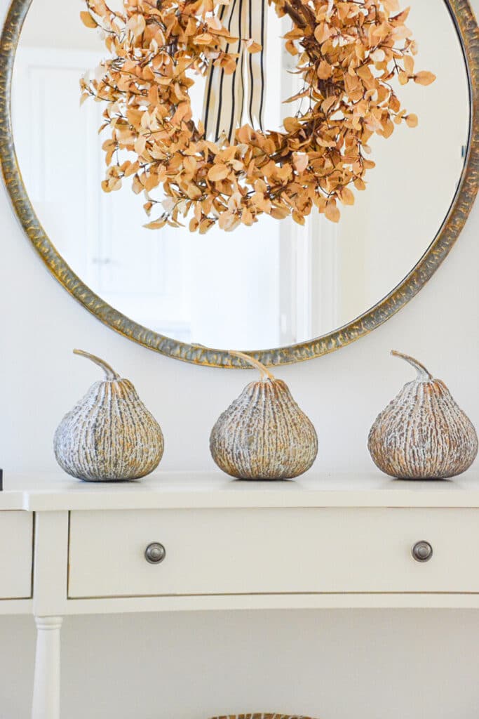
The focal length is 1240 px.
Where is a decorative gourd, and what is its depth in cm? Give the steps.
Pixel: (109, 432)
Edge pixels: (106, 362), (110, 480)
Span in the image = √((110 - 106)² + (480 - 362)²) = 118 px
Actual span ≈ 16.2 cm
Depth = focal length × actual span / span in the image = 1240 × 16.2 / 118 = 170.2 cm
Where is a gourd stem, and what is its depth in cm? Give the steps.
Pixel: (253, 363)
Edge pixels: (228, 350), (274, 378)
Span in the image = √((274 - 228)² + (378 - 350)²) = 54 px
Actual span ≈ 7.7 cm
Depth = focal length × actual span / span in the image = 1240 × 7.7 / 54 = 176.8 cm
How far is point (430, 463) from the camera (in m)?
1.728
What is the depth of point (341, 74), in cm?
192.2
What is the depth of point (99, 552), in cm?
158.2
